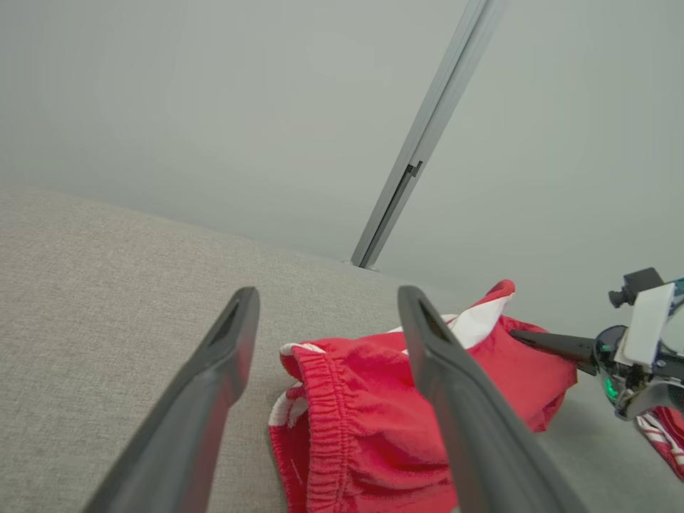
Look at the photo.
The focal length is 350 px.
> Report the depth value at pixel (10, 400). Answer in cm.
17.7
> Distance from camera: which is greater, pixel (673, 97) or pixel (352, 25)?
pixel (673, 97)
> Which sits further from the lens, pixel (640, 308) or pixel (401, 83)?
pixel (401, 83)
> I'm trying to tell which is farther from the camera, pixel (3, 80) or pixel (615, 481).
pixel (3, 80)
